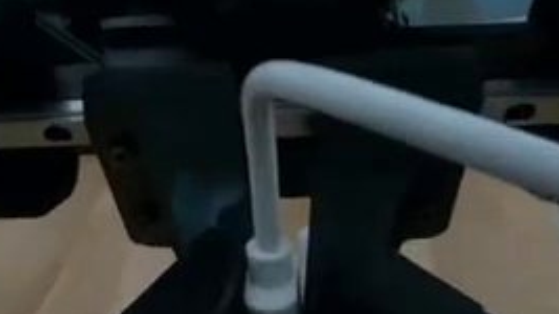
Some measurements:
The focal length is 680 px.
Length of the straight line joining the point at (394, 45) and the USB @ (271, 306)?
A. 14.1 centimetres
B. 7.2 centimetres
C. 27.5 centimetres
D. 3.7 centimetres
B. 7.2 centimetres
the USB @ (271, 306) vs the point at (149, 70), which is further away
A. the USB @ (271, 306)
B. the point at (149, 70)
B. the point at (149, 70)
Determine the distance from the point at (478, 88) to the point at (522, 164).
A. 3.5 centimetres
B. 7.7 centimetres
B. 7.7 centimetres
Which one is closer up, the point at (292, 118) or the point at (522, 164)?
A. the point at (522, 164)
B. the point at (292, 118)
A. the point at (522, 164)
